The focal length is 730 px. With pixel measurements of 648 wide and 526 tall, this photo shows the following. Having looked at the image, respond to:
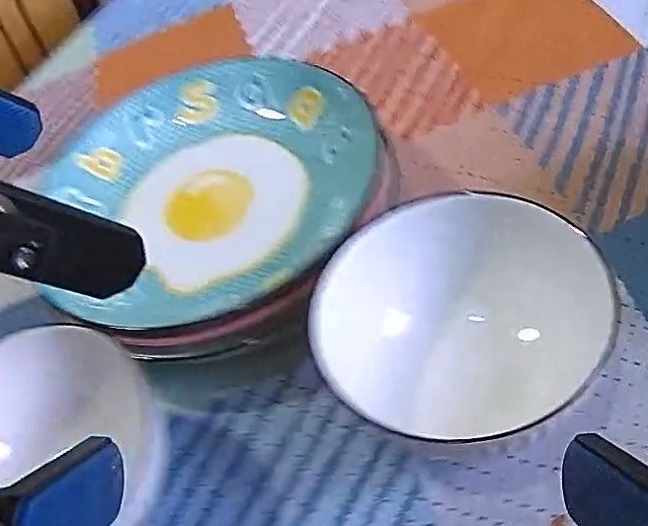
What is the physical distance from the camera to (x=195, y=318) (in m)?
0.32

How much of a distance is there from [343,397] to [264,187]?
16.5cm

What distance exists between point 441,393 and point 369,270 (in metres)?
0.06

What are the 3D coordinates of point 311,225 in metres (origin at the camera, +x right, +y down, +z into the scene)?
(-0.006, -0.019, 0.369)

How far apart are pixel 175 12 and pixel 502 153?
0.34 meters

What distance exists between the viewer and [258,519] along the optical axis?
303mm

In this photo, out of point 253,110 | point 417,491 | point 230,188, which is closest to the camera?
point 417,491

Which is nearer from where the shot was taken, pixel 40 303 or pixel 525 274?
pixel 525 274

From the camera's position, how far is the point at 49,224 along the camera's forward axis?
0.16 meters

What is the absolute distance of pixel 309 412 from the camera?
33.3cm

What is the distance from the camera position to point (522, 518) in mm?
275

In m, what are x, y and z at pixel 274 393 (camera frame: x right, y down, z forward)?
(-0.024, 0.061, 0.343)

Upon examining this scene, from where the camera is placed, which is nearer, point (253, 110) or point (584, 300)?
point (584, 300)

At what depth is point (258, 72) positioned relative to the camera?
0.44 m

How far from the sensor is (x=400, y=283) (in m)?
0.32

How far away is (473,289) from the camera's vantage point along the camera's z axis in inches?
12.70

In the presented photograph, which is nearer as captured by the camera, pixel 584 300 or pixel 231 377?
pixel 584 300

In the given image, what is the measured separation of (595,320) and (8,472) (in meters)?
0.27

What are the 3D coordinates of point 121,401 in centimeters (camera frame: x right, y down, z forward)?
(-8.5, 5.8, 30.0)

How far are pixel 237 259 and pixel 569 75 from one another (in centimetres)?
24.2

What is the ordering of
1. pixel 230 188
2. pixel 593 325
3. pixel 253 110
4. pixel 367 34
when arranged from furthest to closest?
1. pixel 367 34
2. pixel 253 110
3. pixel 230 188
4. pixel 593 325

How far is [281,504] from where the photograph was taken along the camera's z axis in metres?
0.30

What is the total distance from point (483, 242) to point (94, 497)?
0.23 metres
